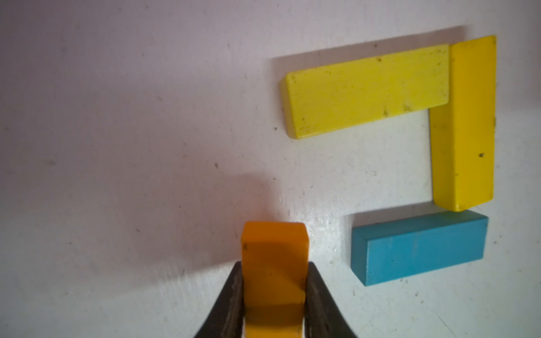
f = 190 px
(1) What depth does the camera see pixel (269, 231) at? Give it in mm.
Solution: 83 mm
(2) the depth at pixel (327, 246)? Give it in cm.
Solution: 11.6 cm
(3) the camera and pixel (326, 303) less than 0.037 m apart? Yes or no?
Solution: no
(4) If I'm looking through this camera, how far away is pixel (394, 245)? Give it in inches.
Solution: 4.3 in
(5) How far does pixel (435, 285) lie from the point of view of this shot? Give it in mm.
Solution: 137 mm
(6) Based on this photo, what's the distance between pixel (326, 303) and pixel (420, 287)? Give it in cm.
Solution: 11.6 cm
